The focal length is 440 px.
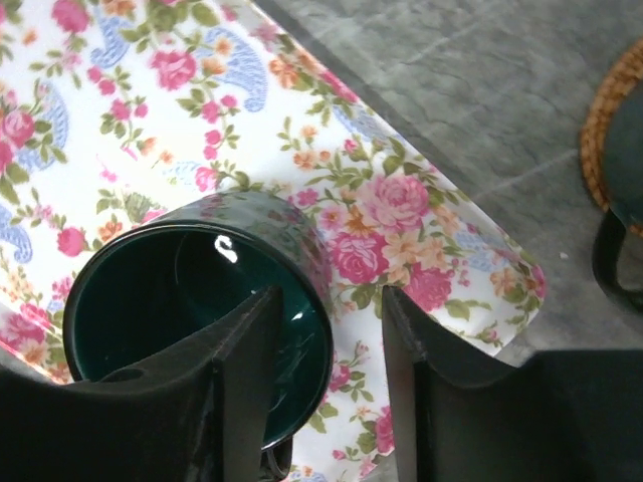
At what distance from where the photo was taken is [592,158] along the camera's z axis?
20.2cm

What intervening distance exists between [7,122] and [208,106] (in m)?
0.098

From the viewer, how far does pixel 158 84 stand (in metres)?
0.208

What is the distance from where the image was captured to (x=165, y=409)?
0.057 metres

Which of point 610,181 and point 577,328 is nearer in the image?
point 610,181

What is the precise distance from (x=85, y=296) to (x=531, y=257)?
20.1cm

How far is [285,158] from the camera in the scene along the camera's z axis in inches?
8.39

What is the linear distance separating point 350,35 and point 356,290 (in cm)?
12.4

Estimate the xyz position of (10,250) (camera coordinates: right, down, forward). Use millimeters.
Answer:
(-161, 5, 235)

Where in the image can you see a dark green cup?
[186, 321]

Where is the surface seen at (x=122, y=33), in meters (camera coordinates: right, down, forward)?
(-0.091, -0.095, 0.203)

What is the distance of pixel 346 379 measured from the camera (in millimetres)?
243

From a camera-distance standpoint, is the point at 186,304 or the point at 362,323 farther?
the point at 362,323

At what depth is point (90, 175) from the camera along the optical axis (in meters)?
0.221

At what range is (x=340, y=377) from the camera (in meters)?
0.243

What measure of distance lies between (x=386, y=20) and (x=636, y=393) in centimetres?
20.0

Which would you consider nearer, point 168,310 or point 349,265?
point 168,310

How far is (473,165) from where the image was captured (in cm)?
21.1

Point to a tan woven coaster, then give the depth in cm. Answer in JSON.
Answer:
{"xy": [638, 70], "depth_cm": 19.0}
